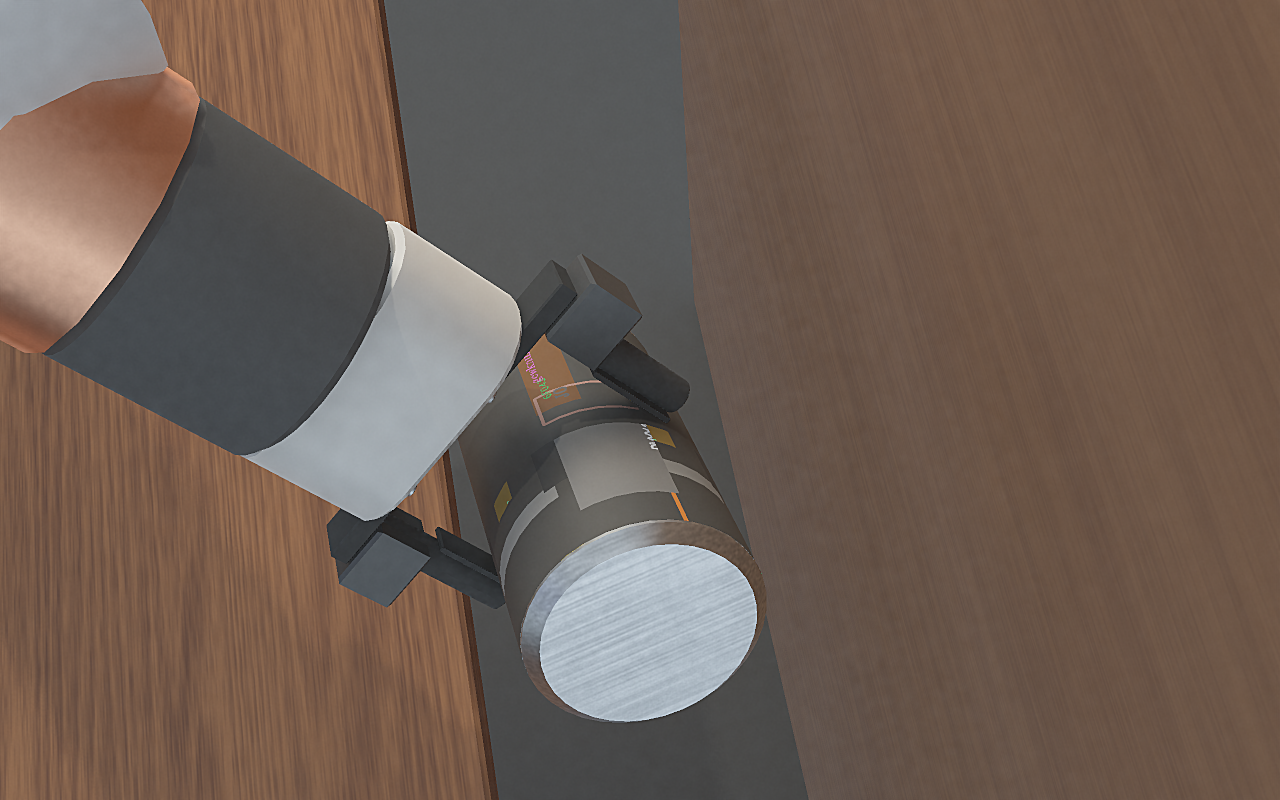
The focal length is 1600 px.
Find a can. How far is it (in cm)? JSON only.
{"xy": [609, 544], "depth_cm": 39.7}
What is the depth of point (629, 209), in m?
1.764
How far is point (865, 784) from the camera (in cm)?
103.3
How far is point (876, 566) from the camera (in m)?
0.817
